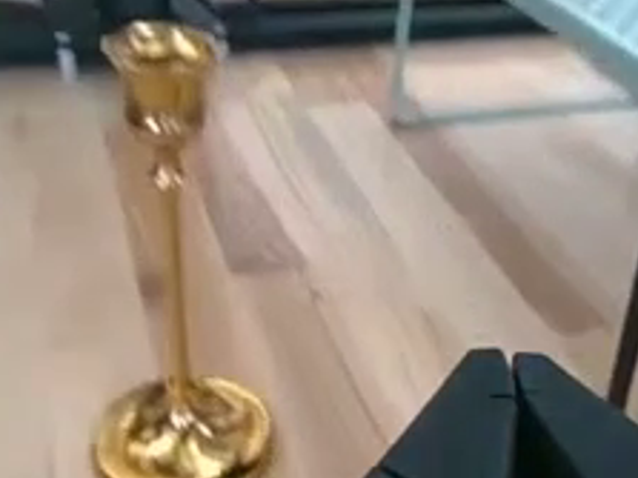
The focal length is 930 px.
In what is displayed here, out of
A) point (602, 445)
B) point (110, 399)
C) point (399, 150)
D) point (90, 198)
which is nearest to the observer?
point (602, 445)

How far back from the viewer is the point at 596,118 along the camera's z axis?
0.629 metres

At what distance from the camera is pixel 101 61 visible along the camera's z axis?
668mm

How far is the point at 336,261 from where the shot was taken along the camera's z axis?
0.468 m

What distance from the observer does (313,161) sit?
559 millimetres

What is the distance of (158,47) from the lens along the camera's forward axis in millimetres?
275

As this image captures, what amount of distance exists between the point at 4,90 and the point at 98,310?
0.262m

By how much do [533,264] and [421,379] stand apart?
111 mm

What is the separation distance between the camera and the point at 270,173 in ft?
1.792

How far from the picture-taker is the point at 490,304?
0.439 meters

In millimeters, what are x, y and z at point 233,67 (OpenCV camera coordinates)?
(-60, -124, 683)

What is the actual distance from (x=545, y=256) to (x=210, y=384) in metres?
0.196

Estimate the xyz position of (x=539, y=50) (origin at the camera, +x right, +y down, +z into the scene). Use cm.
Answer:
(18.1, -15.4, 74.4)

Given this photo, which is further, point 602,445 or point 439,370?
point 439,370

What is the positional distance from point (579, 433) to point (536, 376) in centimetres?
1.6

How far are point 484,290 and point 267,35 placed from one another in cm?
33.7

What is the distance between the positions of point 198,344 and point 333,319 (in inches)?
2.42

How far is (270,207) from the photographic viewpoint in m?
0.511

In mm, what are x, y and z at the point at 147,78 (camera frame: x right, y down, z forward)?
(-47, -45, 268)

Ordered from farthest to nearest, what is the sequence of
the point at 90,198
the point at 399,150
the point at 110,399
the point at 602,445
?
the point at 399,150, the point at 90,198, the point at 110,399, the point at 602,445

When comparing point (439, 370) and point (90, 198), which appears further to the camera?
point (90, 198)

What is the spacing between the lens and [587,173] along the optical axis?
561mm

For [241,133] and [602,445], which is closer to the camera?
[602,445]
